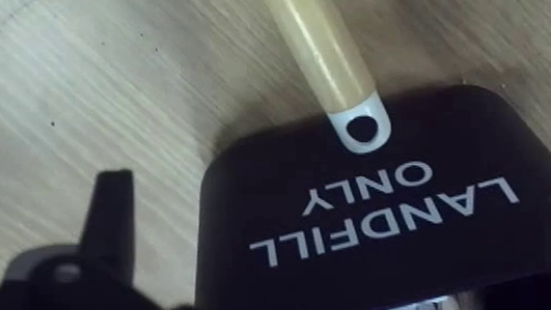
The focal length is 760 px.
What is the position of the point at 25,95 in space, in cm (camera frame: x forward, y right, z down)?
(40.9, -13.8, -3.3)

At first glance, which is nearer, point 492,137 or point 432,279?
point 432,279

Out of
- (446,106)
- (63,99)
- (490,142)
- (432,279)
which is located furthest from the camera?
(63,99)

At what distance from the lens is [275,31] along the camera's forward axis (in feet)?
1.32

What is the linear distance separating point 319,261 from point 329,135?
0.10m

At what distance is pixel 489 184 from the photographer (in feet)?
1.05

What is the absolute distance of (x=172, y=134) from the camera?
0.43 meters

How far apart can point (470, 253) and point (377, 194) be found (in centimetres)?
5.8

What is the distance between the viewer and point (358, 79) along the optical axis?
319 mm

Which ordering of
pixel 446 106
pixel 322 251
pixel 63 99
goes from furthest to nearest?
pixel 63 99 → pixel 446 106 → pixel 322 251

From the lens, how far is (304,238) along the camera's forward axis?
1.070 feet

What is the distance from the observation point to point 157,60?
40.4 centimetres

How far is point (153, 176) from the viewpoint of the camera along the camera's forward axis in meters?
0.45

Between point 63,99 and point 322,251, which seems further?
point 63,99

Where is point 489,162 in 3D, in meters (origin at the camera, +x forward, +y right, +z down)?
(0.332, 0.089, 0.003)

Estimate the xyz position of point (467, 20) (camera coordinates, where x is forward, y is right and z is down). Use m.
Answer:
(0.403, 0.099, -0.071)

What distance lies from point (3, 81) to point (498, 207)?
261mm

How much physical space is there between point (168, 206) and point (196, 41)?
0.11 metres

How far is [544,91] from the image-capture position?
429mm

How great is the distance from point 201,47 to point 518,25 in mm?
166

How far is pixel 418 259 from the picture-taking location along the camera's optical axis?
295 millimetres

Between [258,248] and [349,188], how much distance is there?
0.05 m

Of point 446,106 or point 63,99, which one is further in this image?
point 63,99
